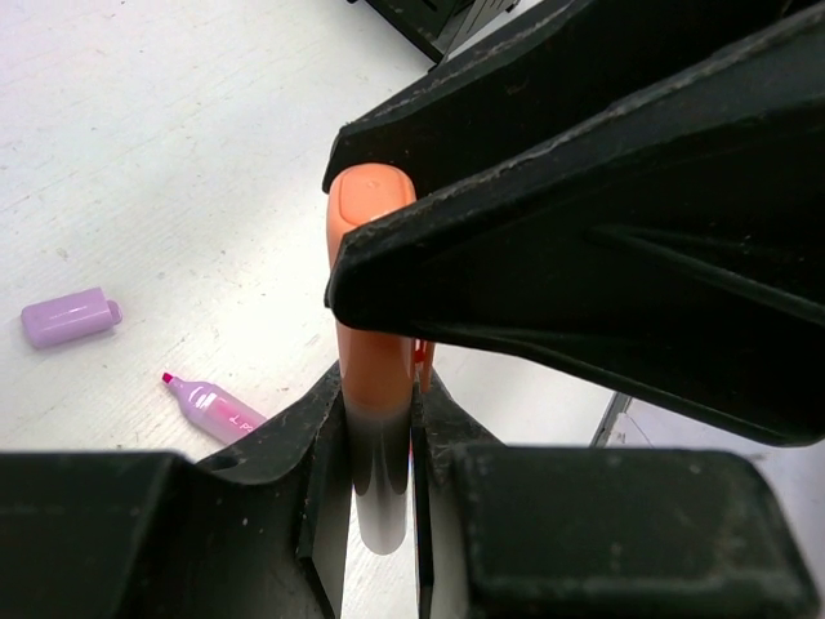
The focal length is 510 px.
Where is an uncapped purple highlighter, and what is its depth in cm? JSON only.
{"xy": [213, 406], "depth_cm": 28.3}
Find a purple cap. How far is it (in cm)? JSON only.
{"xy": [70, 316], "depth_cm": 26.8}
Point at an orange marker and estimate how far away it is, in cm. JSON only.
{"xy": [374, 348], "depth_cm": 9.4}
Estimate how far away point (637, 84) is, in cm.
7.9
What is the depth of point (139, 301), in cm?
30.0
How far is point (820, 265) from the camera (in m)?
0.064
